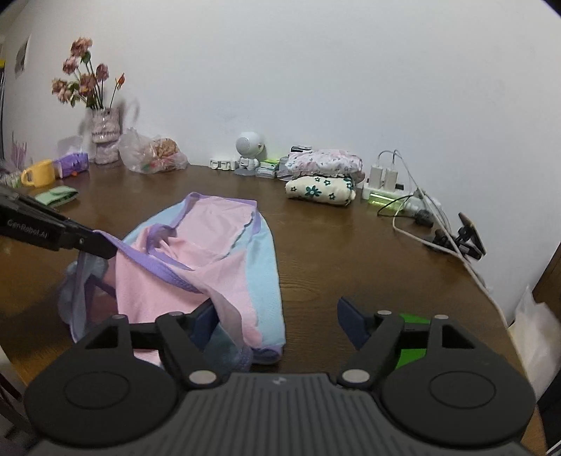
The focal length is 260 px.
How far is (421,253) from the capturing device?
0.40 m

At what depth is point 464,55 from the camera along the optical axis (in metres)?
0.47

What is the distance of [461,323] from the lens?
0.805ft

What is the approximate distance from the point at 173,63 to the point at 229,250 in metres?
0.82

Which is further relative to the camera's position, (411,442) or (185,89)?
(185,89)

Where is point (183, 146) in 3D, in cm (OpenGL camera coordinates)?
(-35.2, 33.2, -85.4)

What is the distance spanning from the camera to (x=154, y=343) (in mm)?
82

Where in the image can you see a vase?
(103, 140)

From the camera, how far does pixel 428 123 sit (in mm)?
604

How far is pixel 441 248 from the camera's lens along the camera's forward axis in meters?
0.39

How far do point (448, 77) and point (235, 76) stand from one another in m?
0.65

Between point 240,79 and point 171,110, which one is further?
point 171,110

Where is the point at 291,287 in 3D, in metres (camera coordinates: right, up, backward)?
(0.011, -0.055, -0.298)

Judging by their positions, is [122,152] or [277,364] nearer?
[277,364]

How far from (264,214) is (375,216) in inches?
9.47

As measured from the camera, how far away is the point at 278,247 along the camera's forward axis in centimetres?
38.0

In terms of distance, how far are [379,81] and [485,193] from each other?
1.497 feet

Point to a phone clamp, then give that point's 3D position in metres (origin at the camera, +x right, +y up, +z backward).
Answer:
(466, 239), at (0.334, -0.001, -0.389)

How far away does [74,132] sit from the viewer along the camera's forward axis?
1014mm

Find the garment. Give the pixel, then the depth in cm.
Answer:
(210, 245), 35.3 cm
